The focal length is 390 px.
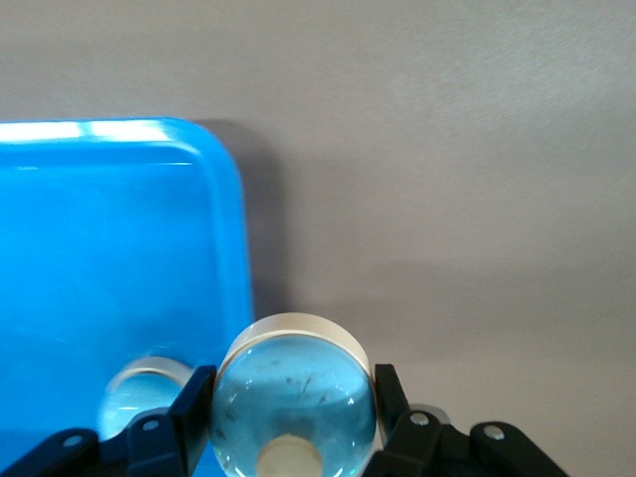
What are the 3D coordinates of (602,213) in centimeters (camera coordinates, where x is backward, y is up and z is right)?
(-20.9, 1.5, 15.5)

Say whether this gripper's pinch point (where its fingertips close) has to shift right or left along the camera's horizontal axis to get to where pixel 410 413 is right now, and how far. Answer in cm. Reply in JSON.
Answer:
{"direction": "right", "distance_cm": 3.8}

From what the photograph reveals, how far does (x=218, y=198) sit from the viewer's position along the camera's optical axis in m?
0.192

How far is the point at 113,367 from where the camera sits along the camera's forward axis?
25.9 centimetres

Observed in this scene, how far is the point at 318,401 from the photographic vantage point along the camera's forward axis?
0.122 metres

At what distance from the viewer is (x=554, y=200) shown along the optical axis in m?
0.210

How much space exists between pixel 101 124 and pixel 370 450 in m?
0.184

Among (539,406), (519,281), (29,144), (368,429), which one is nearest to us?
(368,429)

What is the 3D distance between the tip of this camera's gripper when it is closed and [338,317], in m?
0.079

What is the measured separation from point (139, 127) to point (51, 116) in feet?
0.265

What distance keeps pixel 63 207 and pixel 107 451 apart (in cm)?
17.7

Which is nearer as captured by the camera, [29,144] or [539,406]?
[29,144]

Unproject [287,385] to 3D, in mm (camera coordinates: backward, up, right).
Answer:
(-123, -47, -10)

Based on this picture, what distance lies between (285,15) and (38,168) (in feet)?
0.555

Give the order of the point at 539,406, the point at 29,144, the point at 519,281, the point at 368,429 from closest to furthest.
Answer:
the point at 368,429, the point at 29,144, the point at 519,281, the point at 539,406

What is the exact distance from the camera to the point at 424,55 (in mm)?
196

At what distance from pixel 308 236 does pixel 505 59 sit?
5.46 inches

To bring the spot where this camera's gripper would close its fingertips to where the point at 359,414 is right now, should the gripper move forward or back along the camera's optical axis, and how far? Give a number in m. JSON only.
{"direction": "back", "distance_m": 0.037}

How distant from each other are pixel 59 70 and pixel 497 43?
0.236 m

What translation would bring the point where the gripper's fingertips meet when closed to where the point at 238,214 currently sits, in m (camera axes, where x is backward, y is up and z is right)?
(-0.030, 0.073, -0.030)

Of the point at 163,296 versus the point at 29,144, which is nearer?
the point at 29,144

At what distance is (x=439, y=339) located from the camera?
238 mm

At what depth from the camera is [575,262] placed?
0.217 m

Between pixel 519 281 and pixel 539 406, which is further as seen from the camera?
pixel 539 406

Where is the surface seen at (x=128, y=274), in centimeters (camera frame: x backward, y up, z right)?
(-24.0, -2.2, -12.0)

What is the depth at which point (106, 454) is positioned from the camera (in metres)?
0.105

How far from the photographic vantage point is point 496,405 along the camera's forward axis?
24.7cm
